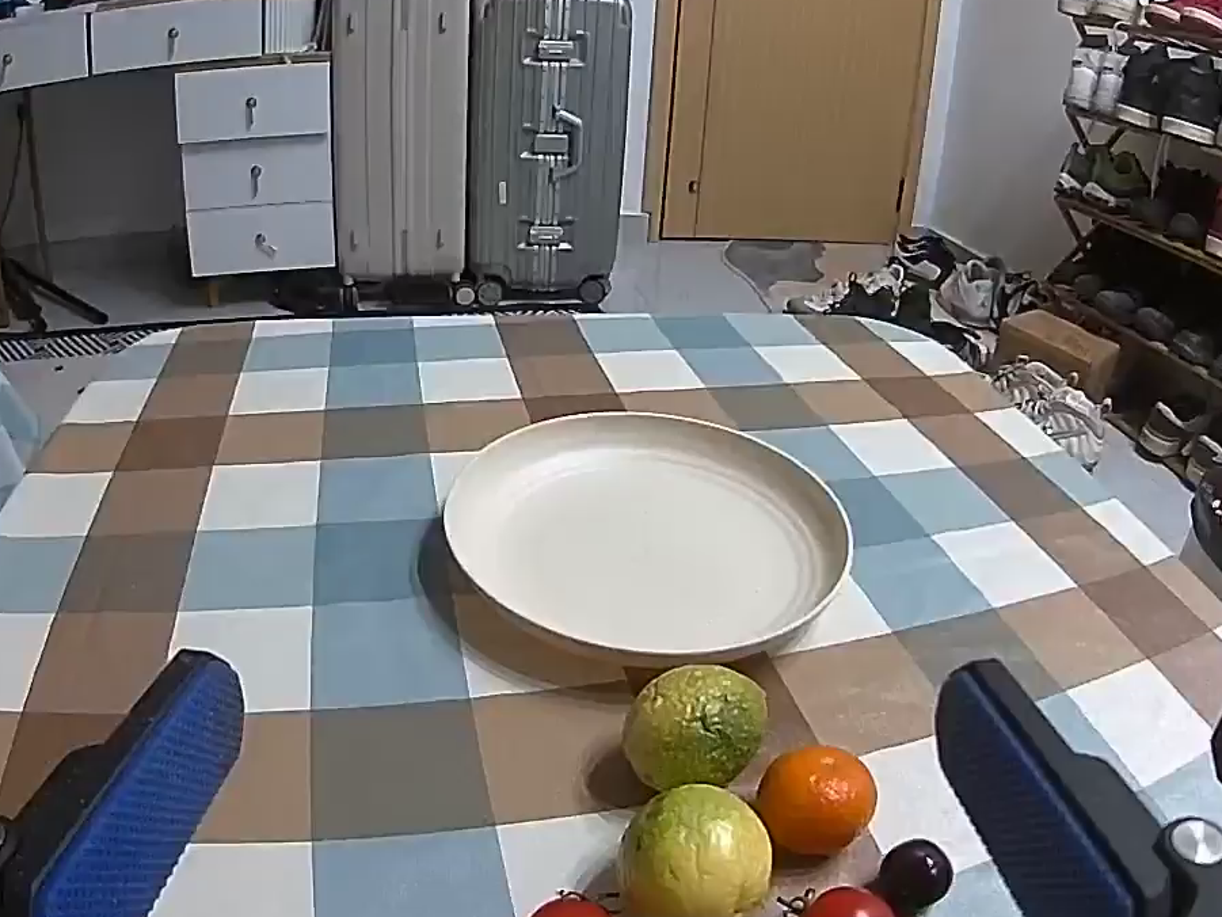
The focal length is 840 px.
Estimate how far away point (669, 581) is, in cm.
44.5
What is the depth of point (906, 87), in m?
2.97
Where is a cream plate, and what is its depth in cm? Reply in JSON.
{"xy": [635, 537], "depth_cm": 47.8}
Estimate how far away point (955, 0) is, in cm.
284.1
